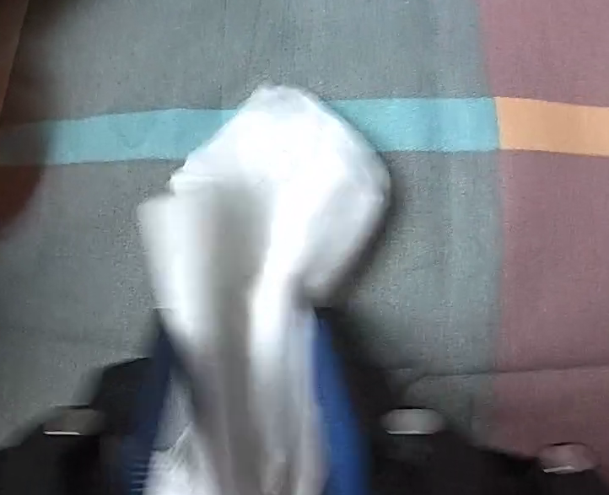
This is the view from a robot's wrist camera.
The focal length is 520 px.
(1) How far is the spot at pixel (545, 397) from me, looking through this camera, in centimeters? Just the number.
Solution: 12.2
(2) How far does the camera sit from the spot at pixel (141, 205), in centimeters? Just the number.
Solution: 13.9
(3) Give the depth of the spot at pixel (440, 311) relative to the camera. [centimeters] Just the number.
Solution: 12.8
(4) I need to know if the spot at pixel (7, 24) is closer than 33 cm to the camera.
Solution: Yes
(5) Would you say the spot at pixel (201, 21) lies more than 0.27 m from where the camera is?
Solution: No
